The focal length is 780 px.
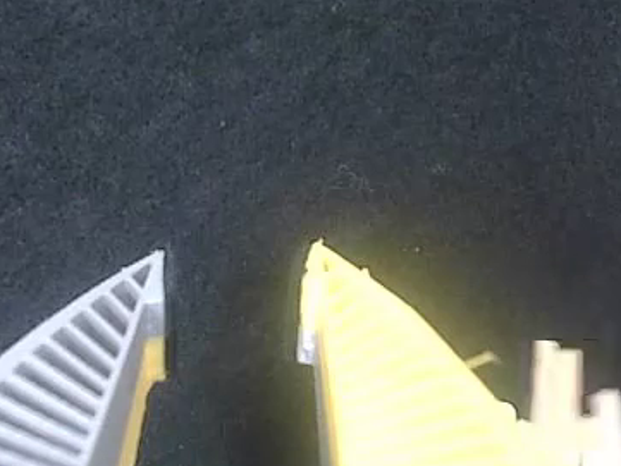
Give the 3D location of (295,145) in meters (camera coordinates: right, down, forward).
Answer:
(-0.003, -0.020, 0.176)

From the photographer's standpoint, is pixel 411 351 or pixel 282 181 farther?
pixel 282 181

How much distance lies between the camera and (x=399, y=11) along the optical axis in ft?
0.604

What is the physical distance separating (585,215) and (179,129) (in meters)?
0.097

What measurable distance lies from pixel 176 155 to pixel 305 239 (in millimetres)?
34

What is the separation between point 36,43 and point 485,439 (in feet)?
0.406

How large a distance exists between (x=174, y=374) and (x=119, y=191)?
0.134ft

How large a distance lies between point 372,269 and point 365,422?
0.078m

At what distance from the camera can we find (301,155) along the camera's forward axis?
176 mm

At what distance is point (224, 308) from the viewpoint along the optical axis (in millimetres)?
170

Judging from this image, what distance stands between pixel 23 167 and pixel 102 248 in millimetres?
24

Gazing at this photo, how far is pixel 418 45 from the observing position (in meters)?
0.184

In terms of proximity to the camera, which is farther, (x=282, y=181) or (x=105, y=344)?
(x=282, y=181)

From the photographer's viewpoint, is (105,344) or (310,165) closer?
(105,344)

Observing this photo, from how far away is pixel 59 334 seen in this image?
108 millimetres

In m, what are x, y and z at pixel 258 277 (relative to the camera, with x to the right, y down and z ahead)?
(-0.011, 0.010, 0.172)

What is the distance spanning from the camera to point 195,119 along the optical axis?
0.171m

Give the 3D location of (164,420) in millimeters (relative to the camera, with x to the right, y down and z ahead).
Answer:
(-31, 39, 166)

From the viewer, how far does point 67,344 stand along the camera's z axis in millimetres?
107

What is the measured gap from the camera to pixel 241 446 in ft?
0.556

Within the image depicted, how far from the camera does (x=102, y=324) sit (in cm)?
11.2
